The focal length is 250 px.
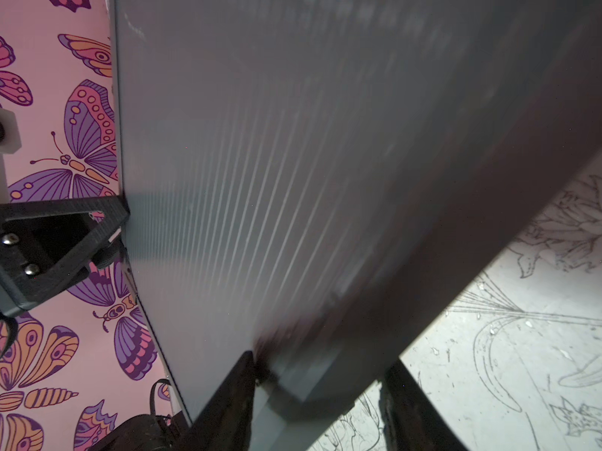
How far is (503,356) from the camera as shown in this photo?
0.410ft

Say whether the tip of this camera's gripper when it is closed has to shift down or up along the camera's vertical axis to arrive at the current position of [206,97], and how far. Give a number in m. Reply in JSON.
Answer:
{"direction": "up", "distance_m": 0.087}

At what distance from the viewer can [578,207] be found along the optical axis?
3.77 inches

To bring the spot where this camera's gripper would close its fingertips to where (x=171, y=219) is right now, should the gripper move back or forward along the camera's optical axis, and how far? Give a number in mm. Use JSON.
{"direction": "forward", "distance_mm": 37}

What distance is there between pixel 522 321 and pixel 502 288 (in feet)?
0.054

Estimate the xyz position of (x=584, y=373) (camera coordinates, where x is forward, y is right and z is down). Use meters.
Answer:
(0.104, 0.124, 0.060)

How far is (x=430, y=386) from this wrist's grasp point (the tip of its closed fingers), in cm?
10.7

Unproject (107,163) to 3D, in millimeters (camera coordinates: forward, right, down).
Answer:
(555, -401, -122)

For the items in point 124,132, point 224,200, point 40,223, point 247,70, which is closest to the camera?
point 247,70

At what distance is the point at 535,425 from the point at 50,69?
0.768 meters

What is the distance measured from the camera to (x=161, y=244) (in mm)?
156

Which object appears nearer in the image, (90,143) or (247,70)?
(247,70)

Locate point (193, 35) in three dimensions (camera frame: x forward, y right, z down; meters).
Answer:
(0.079, -0.032, -0.054)

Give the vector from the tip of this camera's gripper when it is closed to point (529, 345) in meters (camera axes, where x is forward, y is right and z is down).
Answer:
(0.021, 0.104, 0.005)

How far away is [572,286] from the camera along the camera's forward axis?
10.2 cm

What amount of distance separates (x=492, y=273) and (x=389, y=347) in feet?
0.308

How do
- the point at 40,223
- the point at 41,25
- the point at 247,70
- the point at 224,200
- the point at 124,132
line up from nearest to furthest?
the point at 247,70, the point at 224,200, the point at 124,132, the point at 40,223, the point at 41,25

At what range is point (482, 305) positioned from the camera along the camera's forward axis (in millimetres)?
128

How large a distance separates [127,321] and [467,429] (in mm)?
679

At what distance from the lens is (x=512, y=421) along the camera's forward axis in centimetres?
12.8

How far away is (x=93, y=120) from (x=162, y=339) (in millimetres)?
536

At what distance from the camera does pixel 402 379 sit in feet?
0.251

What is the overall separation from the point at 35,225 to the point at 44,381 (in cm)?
52.4

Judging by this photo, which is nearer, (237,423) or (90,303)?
(237,423)

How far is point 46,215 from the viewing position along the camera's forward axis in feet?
0.608

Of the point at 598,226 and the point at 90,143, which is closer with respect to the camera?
the point at 598,226

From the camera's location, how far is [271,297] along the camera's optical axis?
0.287 feet
